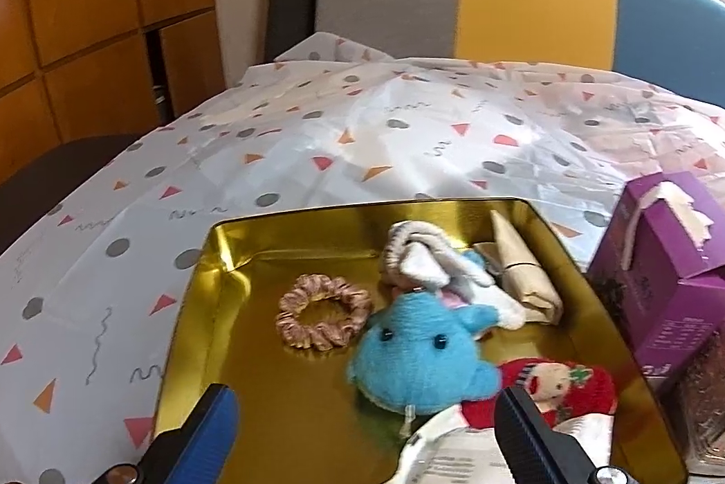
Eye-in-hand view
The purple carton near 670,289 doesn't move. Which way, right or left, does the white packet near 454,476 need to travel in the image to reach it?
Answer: right
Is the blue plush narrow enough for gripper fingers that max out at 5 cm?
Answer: No.
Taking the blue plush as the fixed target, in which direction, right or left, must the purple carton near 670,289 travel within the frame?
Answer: left
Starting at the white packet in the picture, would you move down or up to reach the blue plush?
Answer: up
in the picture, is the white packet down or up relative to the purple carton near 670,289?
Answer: down
